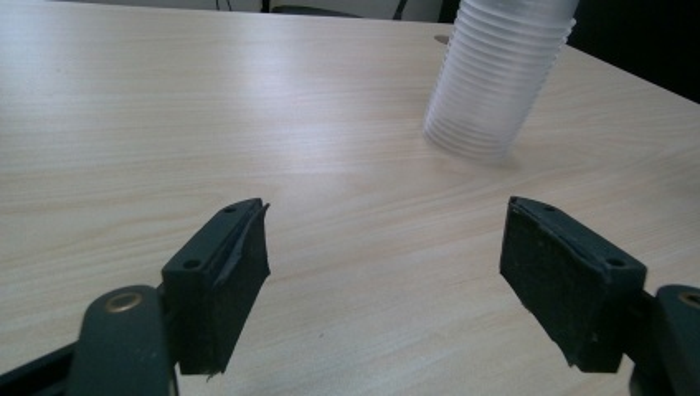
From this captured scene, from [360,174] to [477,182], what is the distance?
0.08m

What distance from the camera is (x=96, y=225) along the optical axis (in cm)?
16.7

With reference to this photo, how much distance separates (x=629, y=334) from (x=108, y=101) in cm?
29.9

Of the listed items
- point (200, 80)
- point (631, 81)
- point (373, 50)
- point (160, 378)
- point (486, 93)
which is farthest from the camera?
point (631, 81)

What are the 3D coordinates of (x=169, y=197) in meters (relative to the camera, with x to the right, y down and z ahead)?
(-0.095, -0.001, 0.188)

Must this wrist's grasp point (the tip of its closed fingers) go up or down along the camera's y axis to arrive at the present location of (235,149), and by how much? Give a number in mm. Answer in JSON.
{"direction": "up", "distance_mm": 39}

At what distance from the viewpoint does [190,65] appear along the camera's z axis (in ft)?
1.02

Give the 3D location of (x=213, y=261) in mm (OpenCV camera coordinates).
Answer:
(-26, 12, 69)

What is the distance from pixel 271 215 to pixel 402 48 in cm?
33.5

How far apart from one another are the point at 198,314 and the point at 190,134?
195mm

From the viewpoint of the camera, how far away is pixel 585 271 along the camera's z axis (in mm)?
68

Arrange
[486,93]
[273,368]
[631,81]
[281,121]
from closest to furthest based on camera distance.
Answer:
[273,368] < [486,93] < [281,121] < [631,81]

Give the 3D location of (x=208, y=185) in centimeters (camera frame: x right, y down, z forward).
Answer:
(-7.9, -0.7, 20.0)

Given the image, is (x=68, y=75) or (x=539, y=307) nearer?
(x=539, y=307)

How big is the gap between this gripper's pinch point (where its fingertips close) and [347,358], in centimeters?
6.1

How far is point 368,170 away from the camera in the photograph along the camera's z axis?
9.22 inches

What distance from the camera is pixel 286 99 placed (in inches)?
11.46

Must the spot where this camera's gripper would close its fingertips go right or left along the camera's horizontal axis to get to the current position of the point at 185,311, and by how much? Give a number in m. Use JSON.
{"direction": "left", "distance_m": 0.040}

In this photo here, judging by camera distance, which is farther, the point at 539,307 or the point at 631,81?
the point at 631,81

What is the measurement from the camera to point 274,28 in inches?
16.60

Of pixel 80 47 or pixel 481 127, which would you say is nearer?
pixel 481 127

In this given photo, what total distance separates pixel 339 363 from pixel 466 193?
5.56 inches

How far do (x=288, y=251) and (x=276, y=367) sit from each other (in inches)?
2.19

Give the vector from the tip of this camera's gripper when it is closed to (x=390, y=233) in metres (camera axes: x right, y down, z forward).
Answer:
(0.012, 0.012, 0.081)

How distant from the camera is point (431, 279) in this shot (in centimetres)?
17.5

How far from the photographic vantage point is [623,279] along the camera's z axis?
63 millimetres

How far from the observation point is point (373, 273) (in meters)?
0.17
